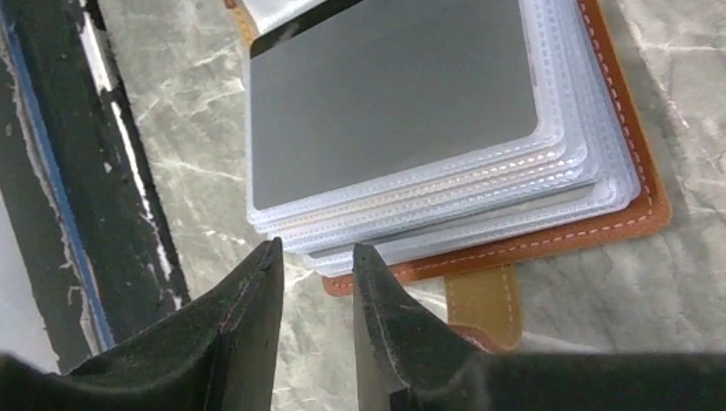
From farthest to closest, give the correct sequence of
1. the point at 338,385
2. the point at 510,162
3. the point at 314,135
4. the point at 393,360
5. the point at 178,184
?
the point at 178,184, the point at 338,385, the point at 314,135, the point at 510,162, the point at 393,360

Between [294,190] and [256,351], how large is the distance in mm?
61

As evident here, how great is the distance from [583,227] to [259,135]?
3.47 inches

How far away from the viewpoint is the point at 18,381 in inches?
1.35

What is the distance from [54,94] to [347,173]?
0.192 metres

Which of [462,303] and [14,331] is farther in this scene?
[14,331]

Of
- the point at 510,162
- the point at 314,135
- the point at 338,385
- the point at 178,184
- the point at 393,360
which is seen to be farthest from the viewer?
the point at 178,184

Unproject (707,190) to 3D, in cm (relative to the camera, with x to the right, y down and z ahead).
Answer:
(7.7, -0.4, 13.7)

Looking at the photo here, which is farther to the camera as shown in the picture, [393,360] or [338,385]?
[338,385]

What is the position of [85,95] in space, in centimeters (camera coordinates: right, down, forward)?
(-12.3, -4.9, 25.7)

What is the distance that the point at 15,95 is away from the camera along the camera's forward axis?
0.280m

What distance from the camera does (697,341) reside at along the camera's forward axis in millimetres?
145

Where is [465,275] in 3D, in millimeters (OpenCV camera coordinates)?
(28, 19, 169)

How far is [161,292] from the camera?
25.8 centimetres

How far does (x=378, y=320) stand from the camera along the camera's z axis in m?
0.093

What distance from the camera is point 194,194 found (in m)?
0.232

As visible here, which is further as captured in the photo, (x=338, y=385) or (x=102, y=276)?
(x=102, y=276)

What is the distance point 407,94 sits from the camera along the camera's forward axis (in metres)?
0.139

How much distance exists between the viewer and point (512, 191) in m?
0.129

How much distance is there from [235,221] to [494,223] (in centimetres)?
11.3

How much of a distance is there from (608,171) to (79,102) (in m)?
0.226

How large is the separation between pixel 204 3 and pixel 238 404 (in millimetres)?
162

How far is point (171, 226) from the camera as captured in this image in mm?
244
